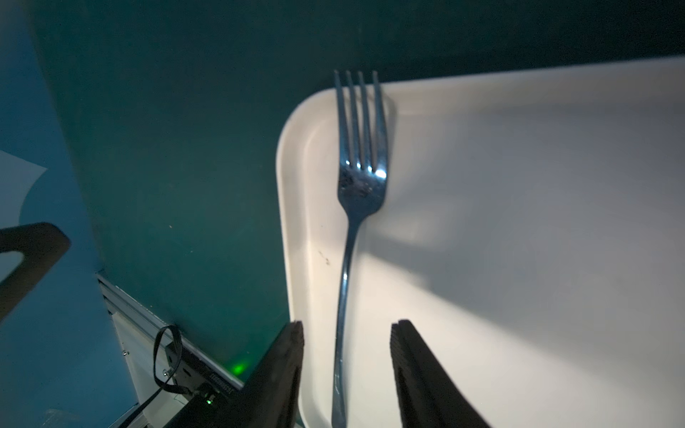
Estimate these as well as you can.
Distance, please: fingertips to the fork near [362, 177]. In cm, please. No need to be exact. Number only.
7
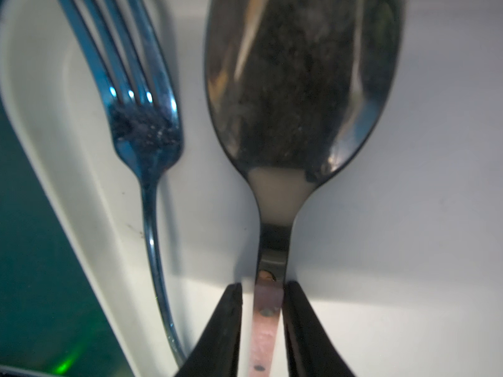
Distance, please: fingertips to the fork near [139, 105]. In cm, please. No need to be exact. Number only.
9
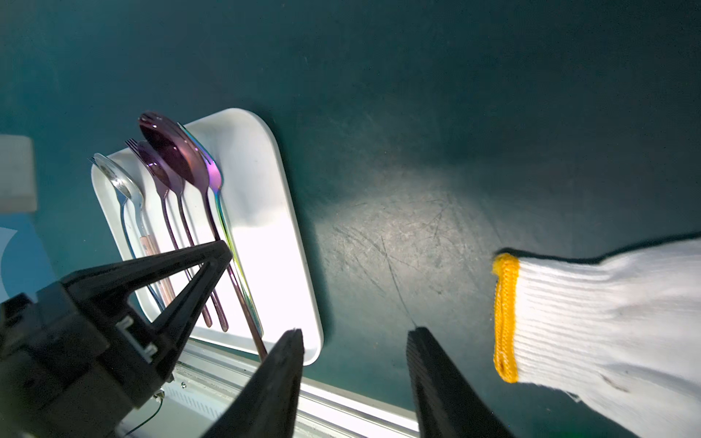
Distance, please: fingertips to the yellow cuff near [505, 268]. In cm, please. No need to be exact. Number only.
10
